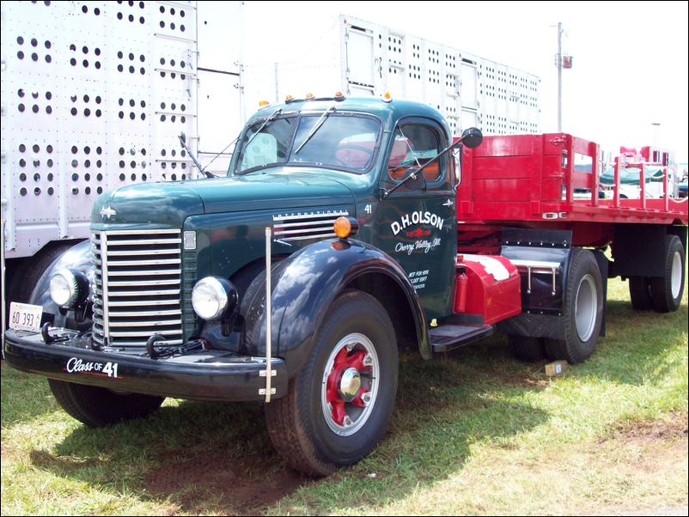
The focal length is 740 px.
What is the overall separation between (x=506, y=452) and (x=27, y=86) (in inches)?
183

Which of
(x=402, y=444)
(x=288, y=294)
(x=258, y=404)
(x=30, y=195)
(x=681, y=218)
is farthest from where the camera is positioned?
(x=681, y=218)

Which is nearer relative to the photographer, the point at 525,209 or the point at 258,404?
the point at 258,404

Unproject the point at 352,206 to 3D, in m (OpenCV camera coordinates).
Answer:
(0.05, -0.33, 4.62)

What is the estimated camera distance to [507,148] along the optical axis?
641cm

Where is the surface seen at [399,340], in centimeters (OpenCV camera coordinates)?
(35, 52, 471)

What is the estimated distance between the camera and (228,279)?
396cm

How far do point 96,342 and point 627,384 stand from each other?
12.9ft

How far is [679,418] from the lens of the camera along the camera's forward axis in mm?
4754

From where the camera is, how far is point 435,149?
17.8ft

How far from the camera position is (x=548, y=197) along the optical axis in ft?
20.6

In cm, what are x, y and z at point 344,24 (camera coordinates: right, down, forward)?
(0, -271, 852)

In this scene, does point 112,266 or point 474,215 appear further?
point 474,215

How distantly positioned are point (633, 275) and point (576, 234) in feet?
5.77

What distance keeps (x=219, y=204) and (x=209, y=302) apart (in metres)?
0.59

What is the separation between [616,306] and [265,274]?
23.6 feet

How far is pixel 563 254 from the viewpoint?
632 centimetres

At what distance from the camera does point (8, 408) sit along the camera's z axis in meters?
5.14

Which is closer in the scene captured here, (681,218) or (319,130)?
(319,130)

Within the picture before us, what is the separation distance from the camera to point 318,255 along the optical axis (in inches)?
152

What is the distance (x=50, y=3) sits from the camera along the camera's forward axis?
6.11m

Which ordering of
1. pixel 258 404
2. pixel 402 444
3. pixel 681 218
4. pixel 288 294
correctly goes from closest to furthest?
1. pixel 288 294
2. pixel 402 444
3. pixel 258 404
4. pixel 681 218

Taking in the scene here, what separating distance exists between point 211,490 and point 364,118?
2625 millimetres
